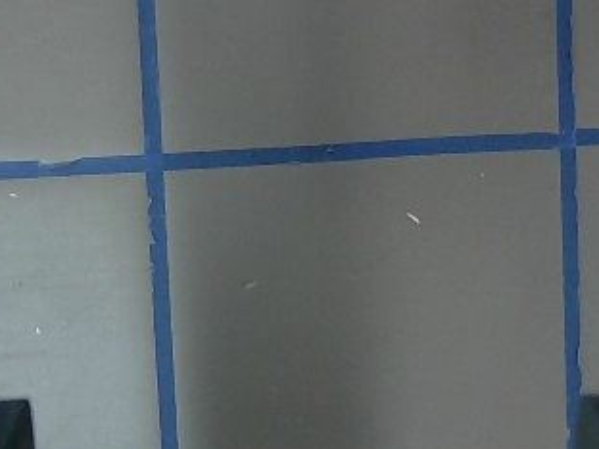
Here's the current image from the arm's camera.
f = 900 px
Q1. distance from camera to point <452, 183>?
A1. Approximately 528 mm

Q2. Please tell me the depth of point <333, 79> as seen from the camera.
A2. Approximately 513 mm

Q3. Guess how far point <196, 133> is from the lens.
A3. Approximately 506 mm

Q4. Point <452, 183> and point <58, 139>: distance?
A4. Approximately 227 mm

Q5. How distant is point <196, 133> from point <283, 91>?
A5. Approximately 55 mm

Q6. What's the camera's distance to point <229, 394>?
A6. Approximately 523 mm

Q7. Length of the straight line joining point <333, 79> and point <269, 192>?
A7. Approximately 74 mm

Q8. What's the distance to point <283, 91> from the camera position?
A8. Approximately 510 mm

